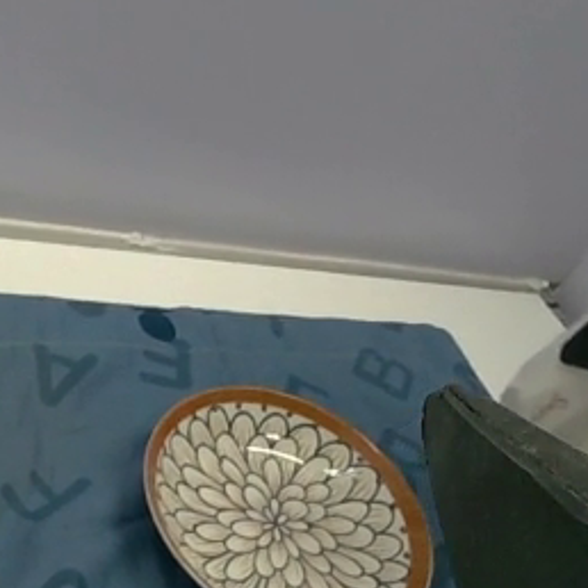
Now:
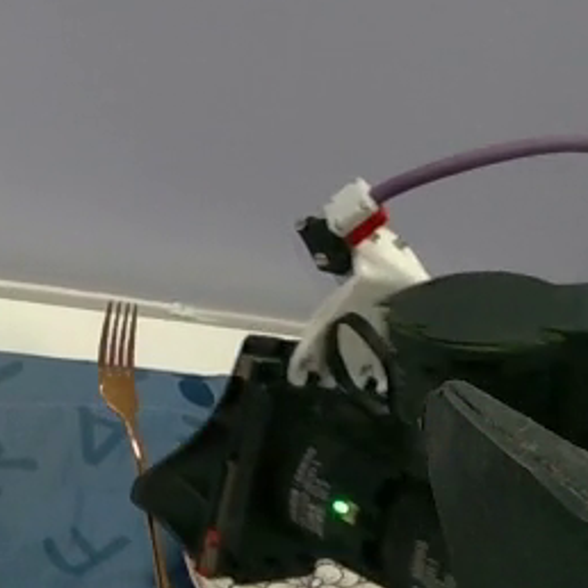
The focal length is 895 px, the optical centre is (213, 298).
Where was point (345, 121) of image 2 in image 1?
[307, 41]
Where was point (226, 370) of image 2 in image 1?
[189, 302]
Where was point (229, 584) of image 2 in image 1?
[193, 524]
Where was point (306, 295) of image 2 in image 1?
[268, 222]
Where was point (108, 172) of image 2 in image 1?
[58, 97]
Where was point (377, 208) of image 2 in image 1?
moved
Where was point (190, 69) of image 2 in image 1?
out of view
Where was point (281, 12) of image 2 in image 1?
out of view
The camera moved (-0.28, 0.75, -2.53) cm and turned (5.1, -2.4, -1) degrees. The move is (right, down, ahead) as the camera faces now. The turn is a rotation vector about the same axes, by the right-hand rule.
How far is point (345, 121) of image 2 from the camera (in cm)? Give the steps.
Match in image 1: (307, 41)
Lens distortion: small
Without the rotation = (307, 41) rotated by (-5.1, 2.4, 1) degrees = (346, 126)
Shift in y = 126 - 121 = 5 px, too small to triangulate
Depth ≈ 78.2 cm
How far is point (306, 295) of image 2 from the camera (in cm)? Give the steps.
Match in image 1: (268, 222)
Lens distortion: small
Without the rotation = (268, 222) rotated by (-5.1, 2.4, 1) degrees = (306, 303)
Shift in y = 303 - 295 = 8 px, too small to triangulate
Depth ≈ 89.6 cm
